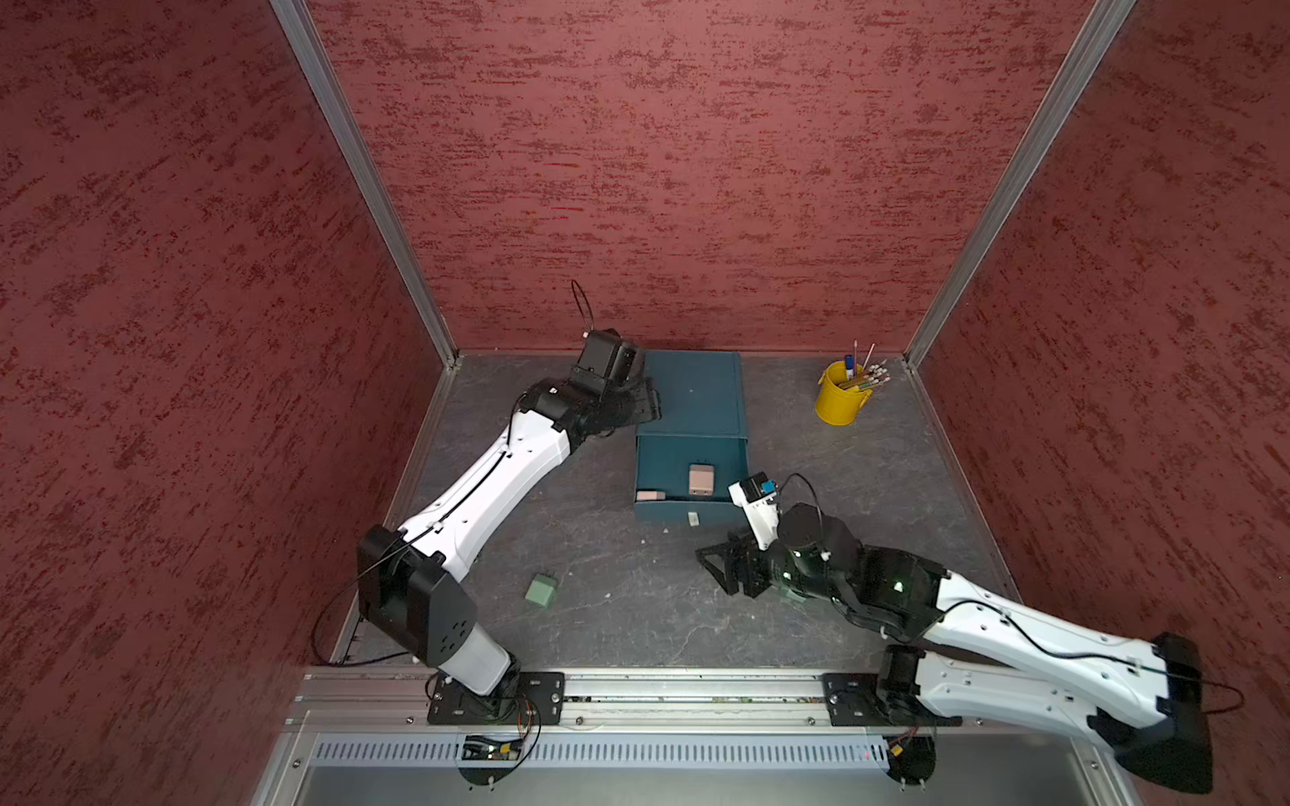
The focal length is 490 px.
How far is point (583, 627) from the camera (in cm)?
82.6
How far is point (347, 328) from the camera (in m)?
0.875
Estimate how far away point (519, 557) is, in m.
0.905
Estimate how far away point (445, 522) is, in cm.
45.0
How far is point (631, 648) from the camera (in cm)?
80.6
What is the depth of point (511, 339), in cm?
124.0
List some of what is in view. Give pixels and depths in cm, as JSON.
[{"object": "pens in cup", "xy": [868, 374], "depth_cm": 96.8}, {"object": "green plug", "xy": [542, 590], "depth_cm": 84.2}, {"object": "yellow pen cup", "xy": [837, 405], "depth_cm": 105.9}]
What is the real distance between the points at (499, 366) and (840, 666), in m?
0.965
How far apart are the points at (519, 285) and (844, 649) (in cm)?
97.5
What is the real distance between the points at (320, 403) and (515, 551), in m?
0.415
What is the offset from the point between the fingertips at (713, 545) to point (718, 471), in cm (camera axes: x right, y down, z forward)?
2.1, -8.9, 12.3
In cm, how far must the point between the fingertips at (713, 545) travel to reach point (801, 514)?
20.1
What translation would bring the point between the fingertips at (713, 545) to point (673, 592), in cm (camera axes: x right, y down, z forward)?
-5.5, 12.9, 15.2
